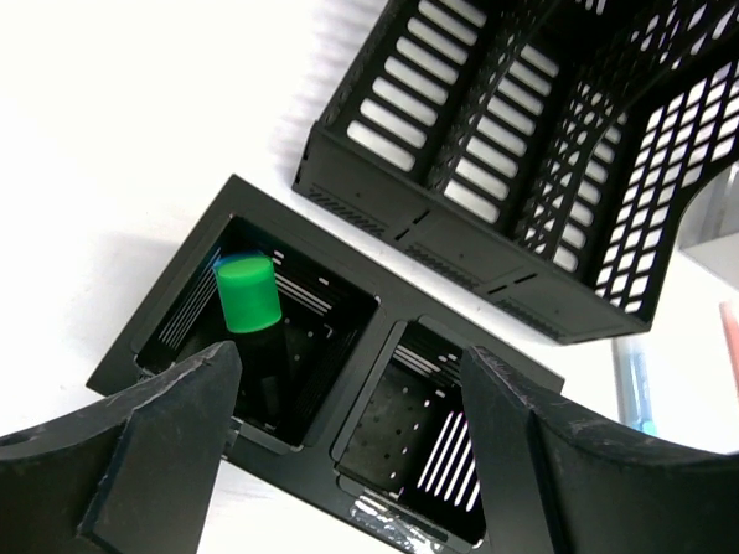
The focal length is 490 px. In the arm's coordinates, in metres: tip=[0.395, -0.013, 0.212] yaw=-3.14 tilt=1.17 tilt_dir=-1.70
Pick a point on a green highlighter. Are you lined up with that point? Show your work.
Green highlighter: at (243, 277)
Spot straight below the gripper: (286, 388)
Gap right in the image: about -0.030 m
Gap up in the image: about 0.044 m
Image right, in the arm's axes = (cos(yaw), sin(yaw)) = (cos(-3.14), sin(-3.14)) = (-1.000, -0.002)
Image up, in the arm's axes = (-sin(yaw), cos(yaw)) = (0.002, -1.000)
Move = gap right * image right + gap up * image up = -0.030 * (-1.000, -0.002) + 0.044 * (0.002, -1.000) = (0.030, -0.044) m
Goal = tip + move = (0.395, -0.013) + (0.030, -0.044) = (0.425, -0.057) m
Length of the move = sqrt(0.030^2 + (-0.044)^2) = 0.053 m
Lined up (within 0.02 m)? 0.053 >= 0.02, so no
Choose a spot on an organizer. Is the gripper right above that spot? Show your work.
Organizer: at (527, 144)
Spot straight below the gripper: (286, 388)
Gap right in the image: about 0.206 m
Gap up in the image: about 0.220 m
Image right, in the arm's axes = (cos(yaw), sin(yaw)) = (cos(-3.14), sin(-3.14)) = (-1.000, -0.002)
Image up, in the arm's axes = (-sin(yaw), cos(yaw)) = (0.002, -1.000)
Move = gap right * image right + gap up * image up = 0.206 * (-1.000, -0.002) + 0.220 * (0.002, -1.000) = (-0.206, -0.220) m
Goal = tip + move = (0.395, -0.013) + (-0.206, -0.220) = (0.189, -0.233) m
Length of the move = sqrt((-0.206)^2 + (-0.220)^2) = 0.301 m
Lined up (within 0.02 m)? 0.301 >= 0.02, so no
